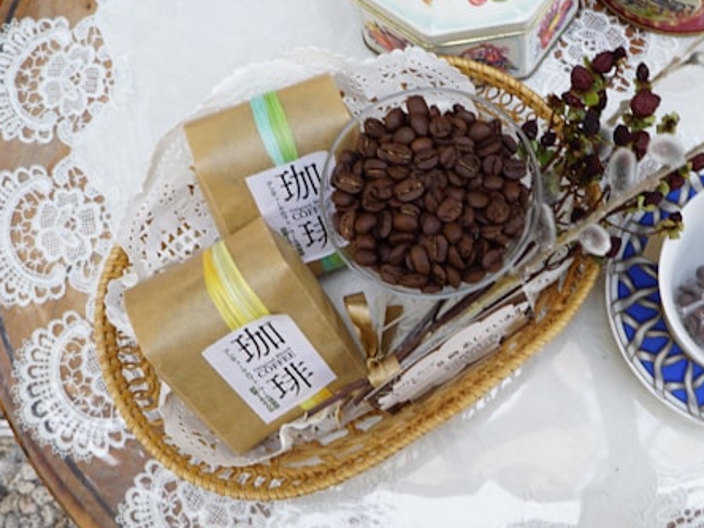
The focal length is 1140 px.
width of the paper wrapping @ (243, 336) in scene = 0.09 metres
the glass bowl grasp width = 0.11 metres
